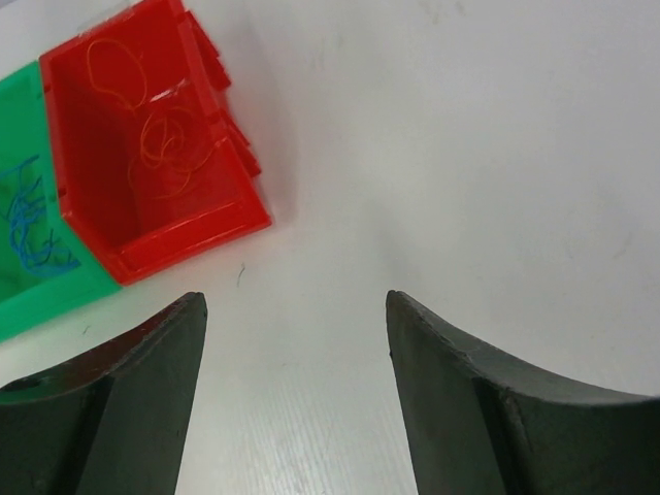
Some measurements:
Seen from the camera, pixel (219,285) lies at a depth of 32.4 centimetres.
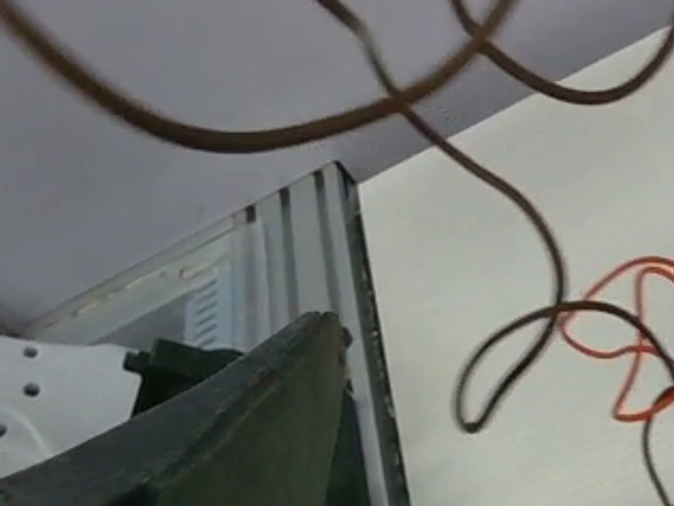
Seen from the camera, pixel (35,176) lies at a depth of 69.8 centimetres.
